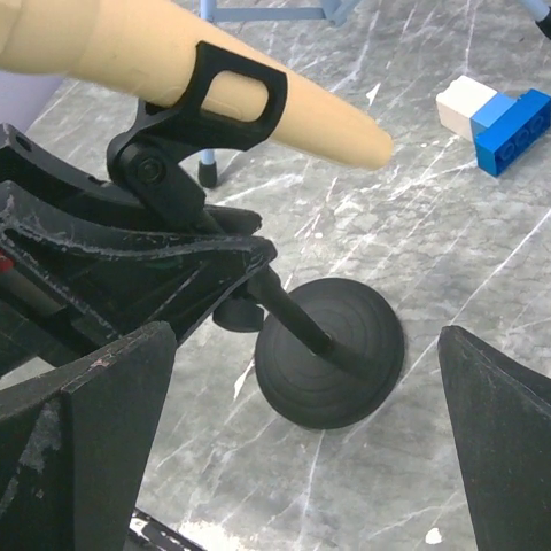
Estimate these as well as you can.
### gripper has to go right for the tan microphone at pixel [111, 43]? (yes/no)
No

